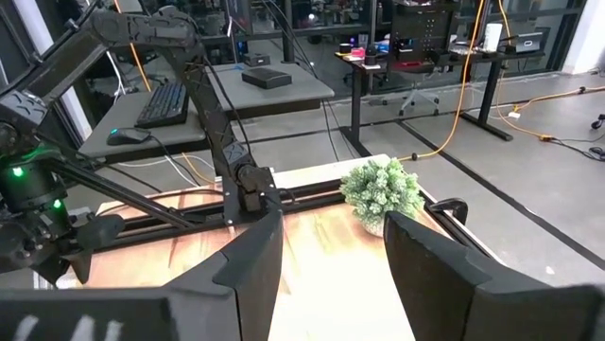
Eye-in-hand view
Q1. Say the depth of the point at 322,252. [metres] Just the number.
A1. 0.57

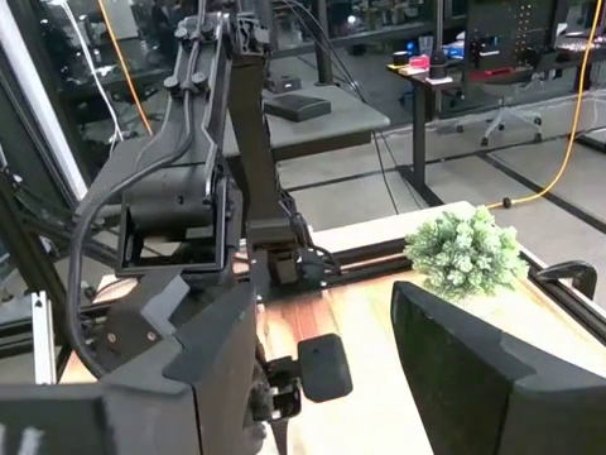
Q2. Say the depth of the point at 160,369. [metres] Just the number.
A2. 0.06

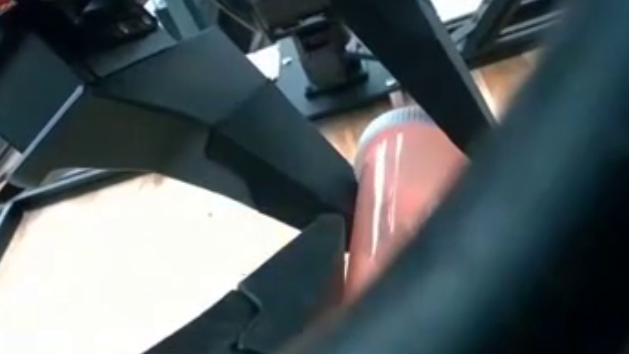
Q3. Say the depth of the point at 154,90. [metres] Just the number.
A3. 0.13

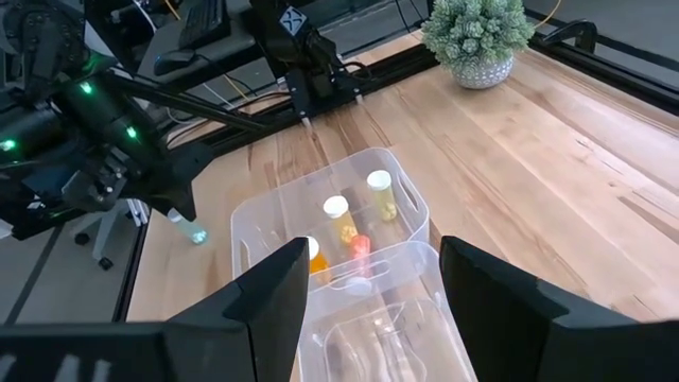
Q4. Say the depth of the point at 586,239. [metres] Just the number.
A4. 0.33

